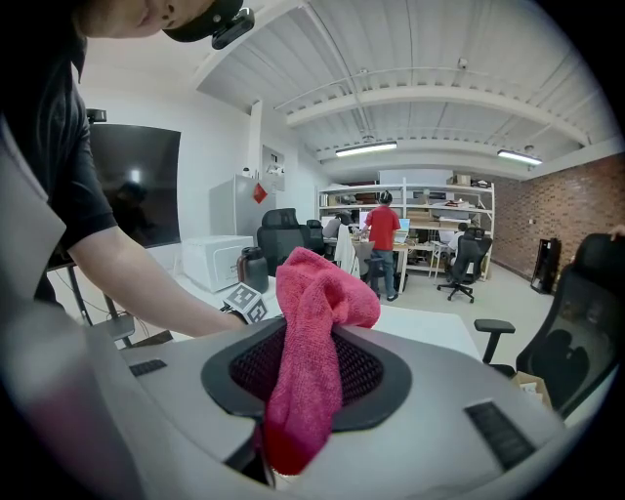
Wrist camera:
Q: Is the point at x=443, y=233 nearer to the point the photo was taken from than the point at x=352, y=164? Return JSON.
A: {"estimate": true}
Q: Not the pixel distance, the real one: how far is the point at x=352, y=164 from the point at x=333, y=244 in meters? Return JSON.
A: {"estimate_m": 2.24}
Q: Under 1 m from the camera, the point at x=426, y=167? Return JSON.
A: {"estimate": false}
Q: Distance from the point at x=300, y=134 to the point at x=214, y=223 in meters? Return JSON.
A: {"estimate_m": 2.45}
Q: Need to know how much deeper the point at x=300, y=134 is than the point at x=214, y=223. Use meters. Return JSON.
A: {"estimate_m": 1.13}
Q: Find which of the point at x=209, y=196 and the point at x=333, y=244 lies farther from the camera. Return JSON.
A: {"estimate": "point at x=333, y=244"}
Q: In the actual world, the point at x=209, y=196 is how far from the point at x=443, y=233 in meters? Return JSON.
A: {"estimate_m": 3.69}
